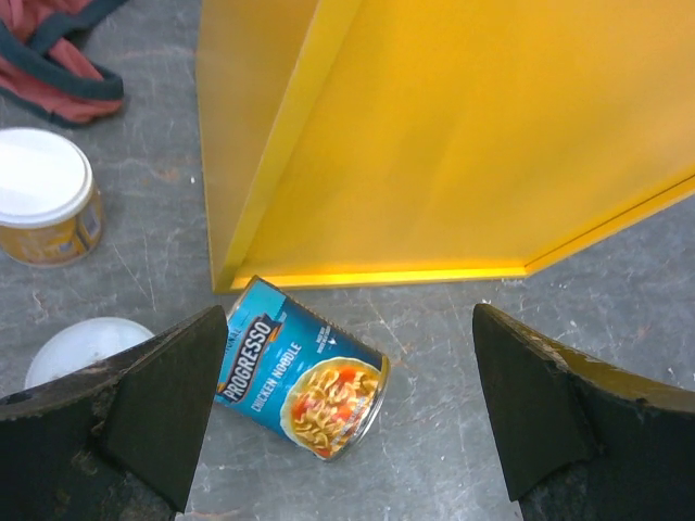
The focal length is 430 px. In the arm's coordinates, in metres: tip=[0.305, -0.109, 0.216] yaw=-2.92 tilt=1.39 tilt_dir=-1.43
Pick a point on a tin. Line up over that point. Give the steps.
Tin: at (295, 373)
Going straight down, the gripper lands at: (263, 384)
Offset right in the picture ≈ 0.018 m
Offset up in the picture ≈ 0.006 m
Picture right, in the arm's axes = (cos(yaw), sin(yaw)) = (cos(-2.92), sin(-2.92)) = (-0.976, -0.220)
Picture up, in the arm's axes = (-sin(yaw), cos(yaw)) = (0.220, -0.976)
Move = offset right * picture right + offset up * picture up = 0.018 * (-0.976, -0.220) + 0.006 * (0.220, -0.976) = (-0.016, -0.010) m
Target = tip + move = (0.305, -0.109) + (-0.016, -0.010) = (0.289, -0.119) m
Distance to move = sqrt((-0.016)^2 + (-0.010)^2) = 0.019 m
Already lined up (within 0.02 m)? 0.019 < 0.02, so yes
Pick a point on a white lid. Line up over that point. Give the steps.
White lid: at (47, 181)
Going straight down, the gripper lands at: (263, 384)
Offset right in the picture ≈ -0.141 m
Offset up in the picture ≈ 0.107 m
Picture right, in the arm's axes = (cos(yaw), sin(yaw)) = (cos(-2.92), sin(-2.92)) = (-0.976, -0.220)
Picture up, in the arm's axes = (-sin(yaw), cos(yaw)) = (0.220, -0.976)
Move = offset right * picture right + offset up * picture up = -0.141 * (-0.976, -0.220) + 0.107 * (0.220, -0.976) = (0.161, -0.073) m
Target = tip + move = (0.305, -0.109) + (0.161, -0.073) = (0.466, -0.182) m
Distance to move = sqrt(0.161^2 + (-0.073)^2) = 0.177 m
Already lined up (within 0.02 m)? 0.177 >= 0.02, so no
